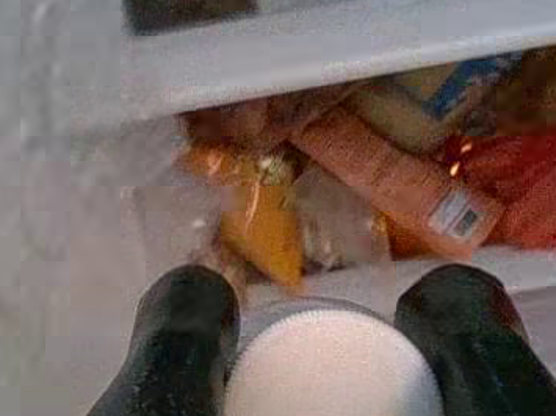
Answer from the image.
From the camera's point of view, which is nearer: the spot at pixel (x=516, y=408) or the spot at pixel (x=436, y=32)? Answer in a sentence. The spot at pixel (x=516, y=408) is in front.
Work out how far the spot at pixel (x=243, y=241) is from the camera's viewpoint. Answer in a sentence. I'd estimate 45.3 centimetres.
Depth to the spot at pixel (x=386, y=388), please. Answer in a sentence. Its depth is about 7.7 centimetres.
